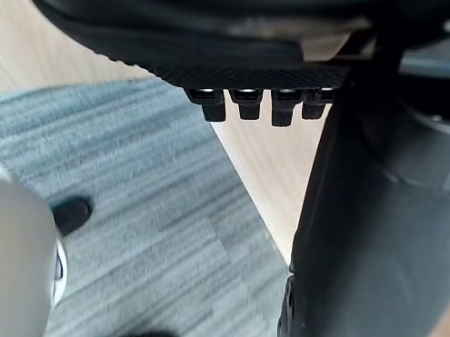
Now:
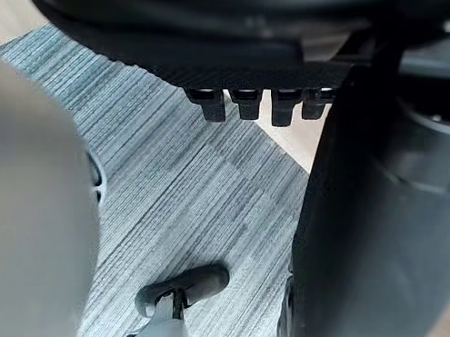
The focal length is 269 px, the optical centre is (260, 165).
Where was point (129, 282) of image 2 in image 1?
[71, 335]
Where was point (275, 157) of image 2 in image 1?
[265, 249]
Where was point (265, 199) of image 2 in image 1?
[241, 288]
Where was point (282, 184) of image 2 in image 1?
[262, 279]
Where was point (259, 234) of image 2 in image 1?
[222, 325]
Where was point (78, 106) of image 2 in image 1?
[105, 148]
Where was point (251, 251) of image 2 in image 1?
out of view
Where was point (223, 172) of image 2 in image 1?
[210, 248]
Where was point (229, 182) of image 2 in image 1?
[213, 260]
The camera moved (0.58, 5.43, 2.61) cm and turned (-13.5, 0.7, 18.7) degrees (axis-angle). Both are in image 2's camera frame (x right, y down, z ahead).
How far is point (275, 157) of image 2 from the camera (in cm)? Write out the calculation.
Match in image 1: (265, 249)
Lens distortion: small
Without the rotation = (265, 249) rotated by (13.5, -0.7, -18.7) degrees = (277, 179)
Shift in y = 179 - 157 = 22 px
Pixels from centre = 179 - 165 = 14 px
Depth = (focal length · move down - pixels from centre · move ahead) / shift = (269 · 5.43 - 14 · 2.61) / 22 = (1460.67 - 36.54) / 22 = 1424.13 / 22 = 64.7 cm
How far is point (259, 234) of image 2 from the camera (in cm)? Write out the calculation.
Match in image 1: (222, 325)
Lens distortion: small
Without the rotation = (222, 325) rotated by (13.5, -0.7, -18.7) degrees = (261, 253)
Shift in y = 253 - 234 = 19 px
Pixels from centre = 253 - 165 = 88 px
Depth = (focal length · move down - pixels from centre · move ahead) / shift = (269 · 5.43 - 88 · 2.61) / 19 = (1460.67 - 229.68) / 19 = 1230.99 / 19 = 64.8 cm
